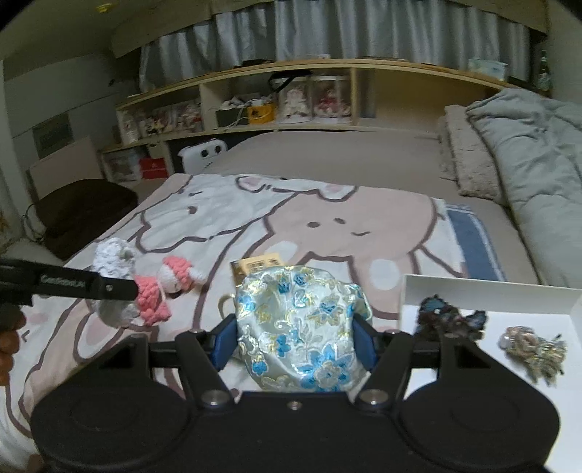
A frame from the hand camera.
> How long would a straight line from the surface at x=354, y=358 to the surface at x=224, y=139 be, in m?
1.29 metres
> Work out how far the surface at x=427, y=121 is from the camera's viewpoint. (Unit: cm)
107 centimetres
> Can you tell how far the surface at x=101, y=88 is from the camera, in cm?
163 centimetres
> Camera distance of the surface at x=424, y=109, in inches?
41 inches
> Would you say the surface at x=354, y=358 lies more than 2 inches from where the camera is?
yes
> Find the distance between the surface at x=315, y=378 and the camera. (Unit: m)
0.11 metres
